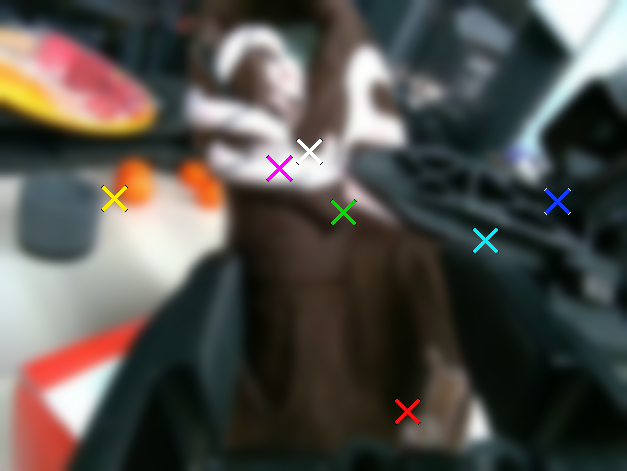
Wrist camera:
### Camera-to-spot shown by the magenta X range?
Maybe 0.089 m.

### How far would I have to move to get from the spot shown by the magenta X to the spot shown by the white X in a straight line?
Just about 0.012 m.

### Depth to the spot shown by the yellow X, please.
0.474 m.

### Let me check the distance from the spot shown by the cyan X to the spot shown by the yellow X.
Around 0.473 m.

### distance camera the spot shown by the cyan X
About 0.107 m from the camera.

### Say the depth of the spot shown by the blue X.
About 0.115 m.

